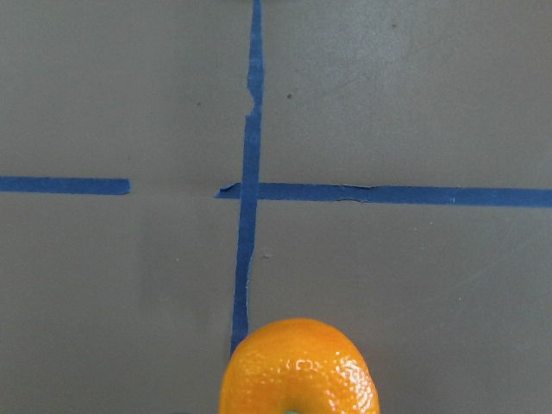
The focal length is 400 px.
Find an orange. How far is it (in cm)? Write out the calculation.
Position in the image: (297, 366)
Edge pixels: (228, 366), (366, 366)
Size in pixels = 366 - 228 = 138 px
Real size ≈ 6.4 cm
Depth = focal length · real size / size in pixels = 400 · 6.4 / 138 = 18.6 cm
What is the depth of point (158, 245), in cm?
23.6
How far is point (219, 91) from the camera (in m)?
0.24
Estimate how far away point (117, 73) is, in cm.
25.2
